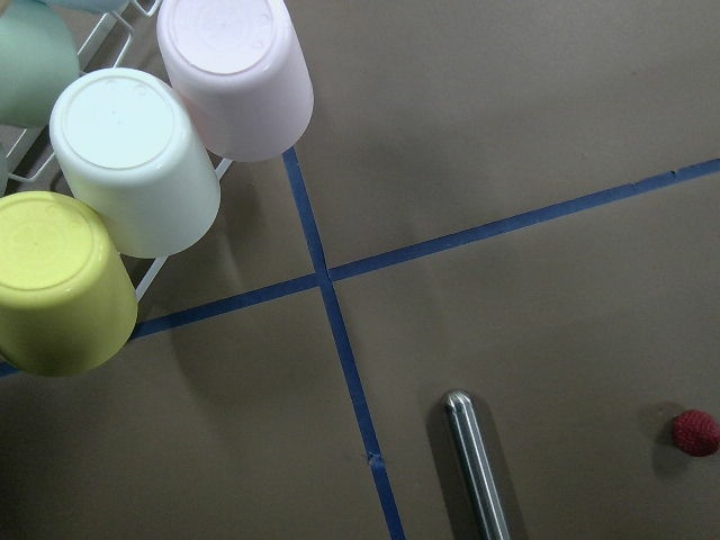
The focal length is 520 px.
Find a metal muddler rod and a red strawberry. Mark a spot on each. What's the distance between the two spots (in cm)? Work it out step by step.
Metal muddler rod: pixel (475, 466), depth: about 35.3 cm
Red strawberry: pixel (695, 431), depth: about 35.0 cm
Difference across the image: about 15.0 cm
Depth difference = 35.3 - 35.0 = 0.3 cm
Total distance = sqrt(difference across the image^2 + depth difference^2) = sqrt(15.0^2 + 0.3^2) = 15.0 cm
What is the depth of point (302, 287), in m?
0.37
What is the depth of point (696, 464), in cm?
37.2
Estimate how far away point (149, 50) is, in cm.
37.0
